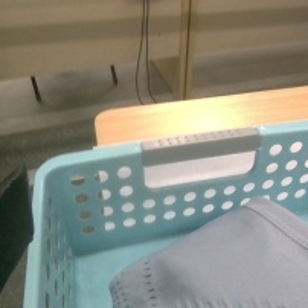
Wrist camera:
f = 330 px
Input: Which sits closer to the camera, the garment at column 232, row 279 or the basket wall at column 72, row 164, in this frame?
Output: garment
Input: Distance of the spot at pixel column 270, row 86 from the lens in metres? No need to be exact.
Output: 1.8
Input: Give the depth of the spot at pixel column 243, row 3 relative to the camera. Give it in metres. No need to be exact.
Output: 1.4
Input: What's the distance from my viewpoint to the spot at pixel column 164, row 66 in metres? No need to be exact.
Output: 1.7
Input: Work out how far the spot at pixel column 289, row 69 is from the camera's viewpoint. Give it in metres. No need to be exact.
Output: 1.9
